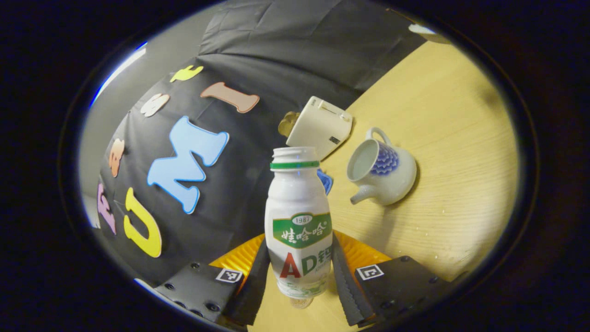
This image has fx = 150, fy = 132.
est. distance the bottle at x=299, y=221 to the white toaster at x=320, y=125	13.9 inches
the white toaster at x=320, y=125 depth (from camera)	15.6 inches
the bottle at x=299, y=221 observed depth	3.8 inches
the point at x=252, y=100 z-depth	24.1 inches
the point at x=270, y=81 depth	25.3 inches
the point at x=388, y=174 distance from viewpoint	5.3 inches
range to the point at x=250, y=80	25.0 inches
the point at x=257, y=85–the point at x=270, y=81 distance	2.8 inches
